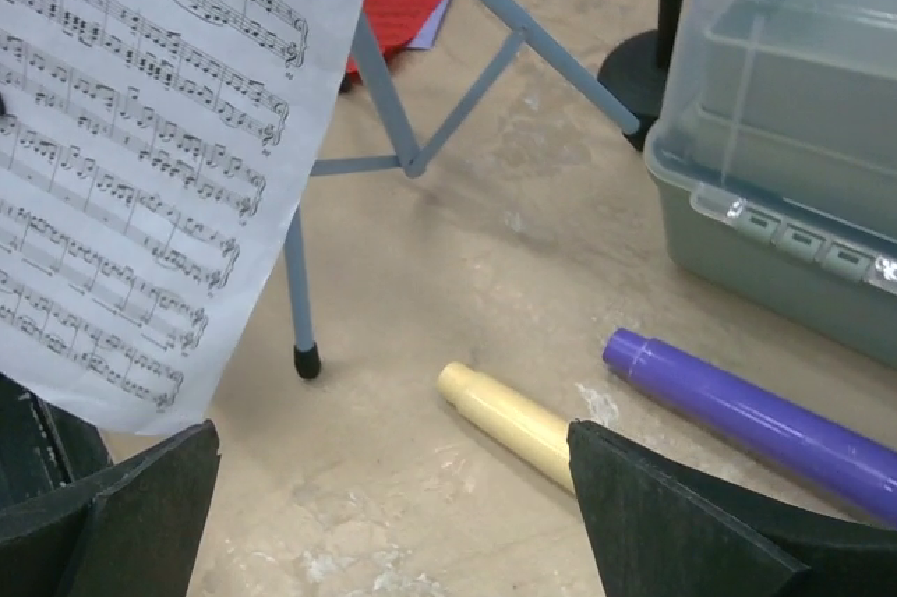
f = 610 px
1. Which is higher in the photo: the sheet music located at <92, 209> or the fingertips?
the sheet music located at <92, 209>
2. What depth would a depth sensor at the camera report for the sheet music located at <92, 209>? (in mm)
about 312 millimeters
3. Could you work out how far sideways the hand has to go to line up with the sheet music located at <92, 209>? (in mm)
155 millimeters to the left
